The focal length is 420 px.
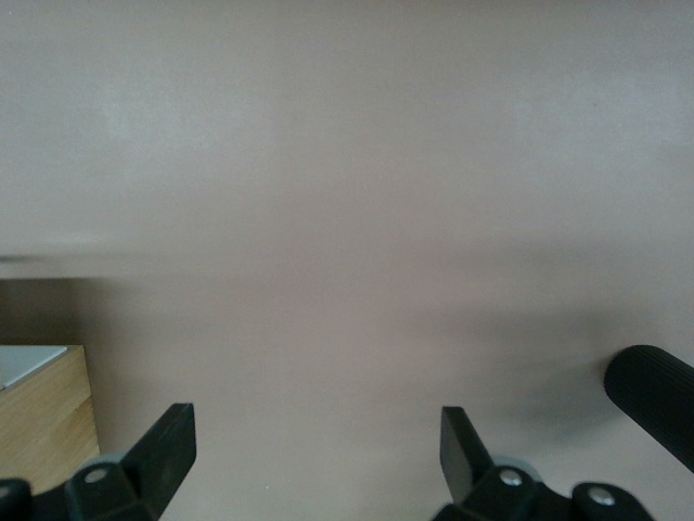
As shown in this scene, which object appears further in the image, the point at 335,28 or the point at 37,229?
the point at 37,229

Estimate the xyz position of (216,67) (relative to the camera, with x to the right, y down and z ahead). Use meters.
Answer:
(-0.151, -0.219, 0.470)

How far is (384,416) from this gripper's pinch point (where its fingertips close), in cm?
43.6

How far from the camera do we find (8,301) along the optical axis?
535 mm

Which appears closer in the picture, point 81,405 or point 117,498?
point 117,498

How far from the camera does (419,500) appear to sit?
1.969 ft

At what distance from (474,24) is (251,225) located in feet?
1.119

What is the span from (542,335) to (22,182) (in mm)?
675

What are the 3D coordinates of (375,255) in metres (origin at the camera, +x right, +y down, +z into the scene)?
(0.032, -0.008, 0.518)

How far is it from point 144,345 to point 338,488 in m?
0.336

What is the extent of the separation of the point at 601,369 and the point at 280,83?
544mm

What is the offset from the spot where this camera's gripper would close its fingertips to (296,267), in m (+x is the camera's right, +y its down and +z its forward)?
(-0.055, -0.053, 0.358)

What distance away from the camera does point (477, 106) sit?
47.9 centimetres

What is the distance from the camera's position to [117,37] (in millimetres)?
464

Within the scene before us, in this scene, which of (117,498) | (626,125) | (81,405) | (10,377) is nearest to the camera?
(117,498)

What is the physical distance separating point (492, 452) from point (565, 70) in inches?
19.55

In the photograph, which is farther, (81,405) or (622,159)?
(81,405)

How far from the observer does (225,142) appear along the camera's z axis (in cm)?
48.8

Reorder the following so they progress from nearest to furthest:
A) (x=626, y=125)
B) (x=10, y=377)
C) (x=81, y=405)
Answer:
(x=10, y=377) → (x=626, y=125) → (x=81, y=405)

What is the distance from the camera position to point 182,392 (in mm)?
563

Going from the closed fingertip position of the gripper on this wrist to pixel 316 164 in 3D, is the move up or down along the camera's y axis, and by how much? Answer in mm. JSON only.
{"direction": "up", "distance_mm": 175}

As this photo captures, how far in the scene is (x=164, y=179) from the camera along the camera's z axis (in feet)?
1.637

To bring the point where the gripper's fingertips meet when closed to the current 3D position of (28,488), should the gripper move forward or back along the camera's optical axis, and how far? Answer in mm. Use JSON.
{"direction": "back", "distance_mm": 45}

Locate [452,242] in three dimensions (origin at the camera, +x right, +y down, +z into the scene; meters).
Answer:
(0.126, -0.024, 0.515)

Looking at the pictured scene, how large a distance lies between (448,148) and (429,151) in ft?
0.071

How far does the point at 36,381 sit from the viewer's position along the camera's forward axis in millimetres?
469

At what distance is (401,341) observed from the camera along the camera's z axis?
1.784 feet
